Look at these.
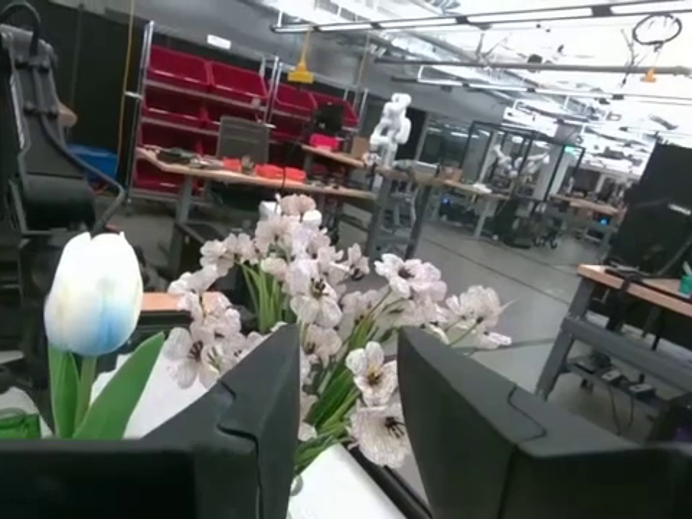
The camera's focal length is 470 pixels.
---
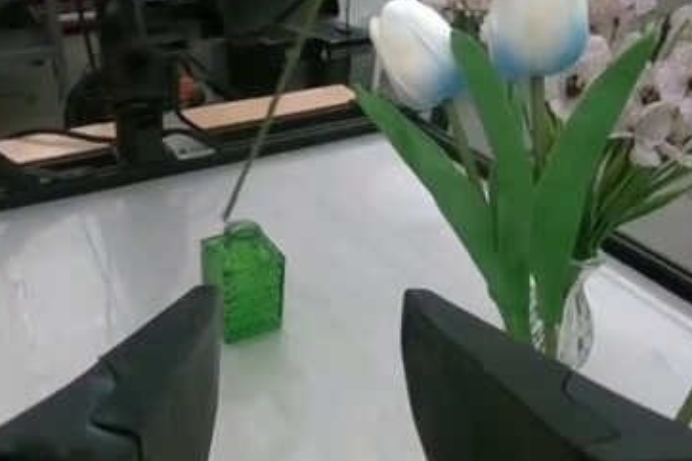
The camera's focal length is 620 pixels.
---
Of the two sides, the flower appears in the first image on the left.
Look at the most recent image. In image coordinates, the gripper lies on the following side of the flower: left.
